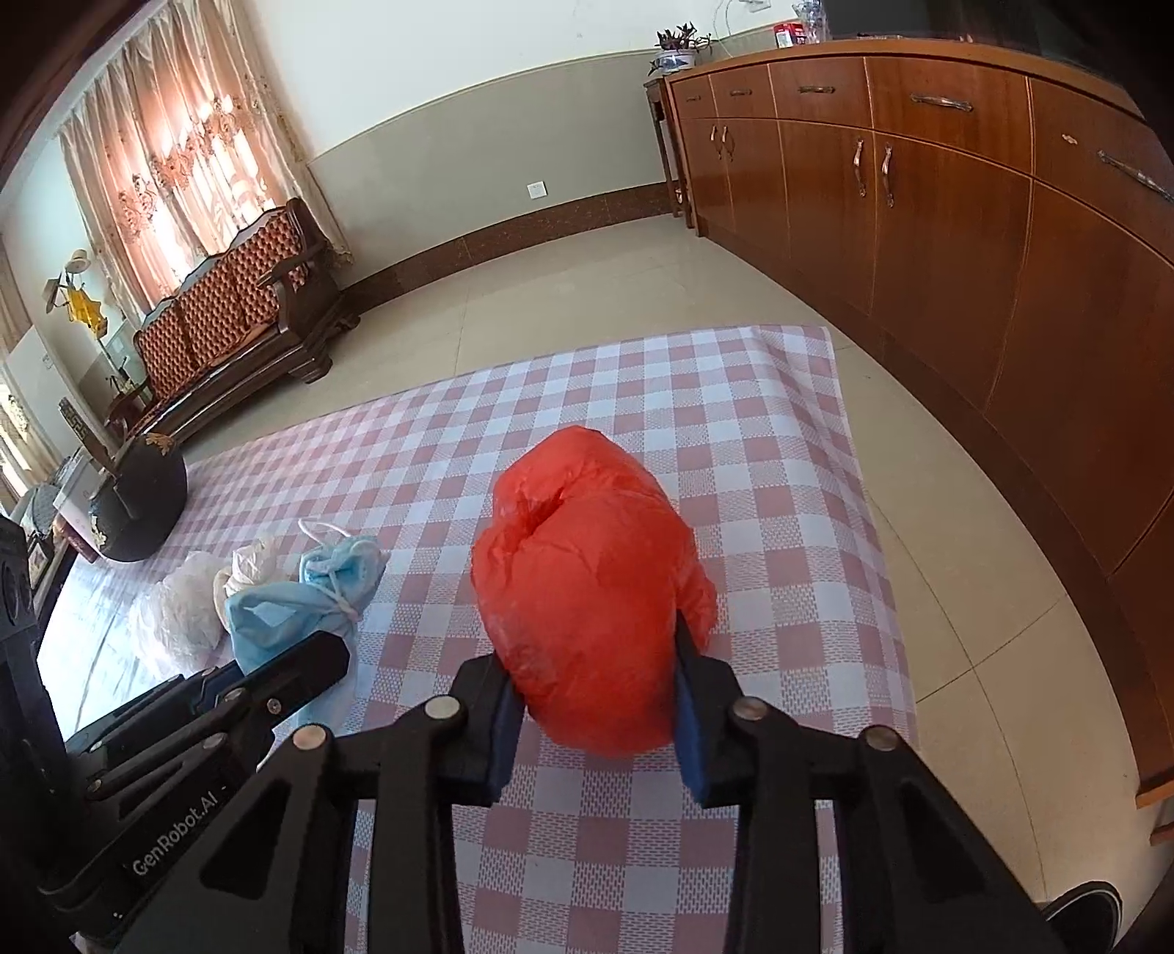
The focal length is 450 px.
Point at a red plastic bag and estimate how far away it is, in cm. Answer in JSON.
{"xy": [585, 561], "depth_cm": 9.9}
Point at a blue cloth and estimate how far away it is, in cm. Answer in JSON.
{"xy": [271, 617], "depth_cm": 12.1}
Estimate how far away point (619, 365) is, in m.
0.249
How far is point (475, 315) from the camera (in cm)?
162.0
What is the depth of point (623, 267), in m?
1.601
